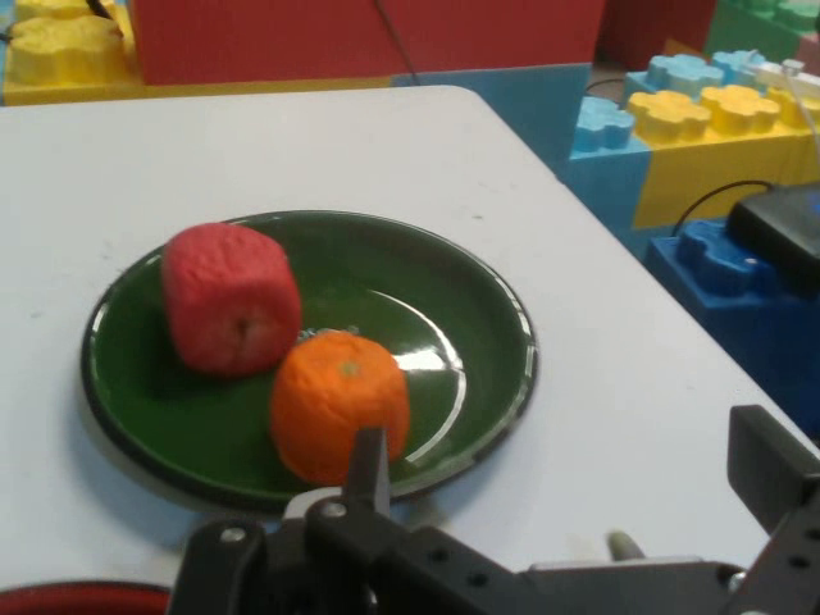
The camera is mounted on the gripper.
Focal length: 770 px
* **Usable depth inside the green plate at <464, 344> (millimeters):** 32
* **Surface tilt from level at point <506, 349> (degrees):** 53
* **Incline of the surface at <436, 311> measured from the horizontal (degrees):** 36
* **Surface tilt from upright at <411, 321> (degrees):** 84
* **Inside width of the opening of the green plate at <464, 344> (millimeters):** 213
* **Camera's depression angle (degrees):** 38
